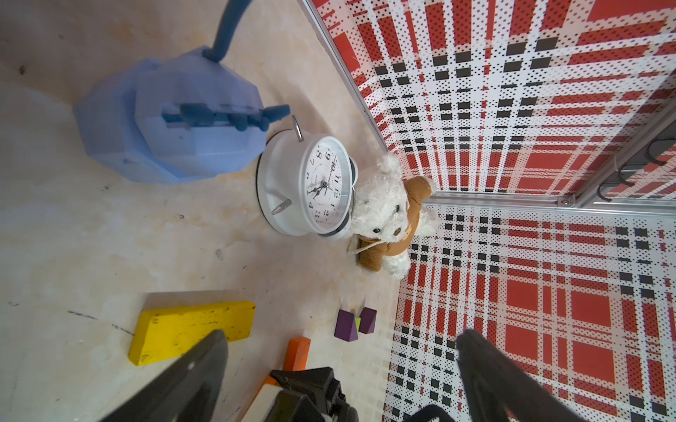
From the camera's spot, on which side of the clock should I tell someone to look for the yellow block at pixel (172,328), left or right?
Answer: left
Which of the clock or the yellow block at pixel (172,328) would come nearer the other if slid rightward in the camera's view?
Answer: the yellow block
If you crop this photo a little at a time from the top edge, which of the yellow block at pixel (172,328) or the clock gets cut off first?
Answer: the clock
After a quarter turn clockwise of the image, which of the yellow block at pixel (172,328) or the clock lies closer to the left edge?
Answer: the yellow block
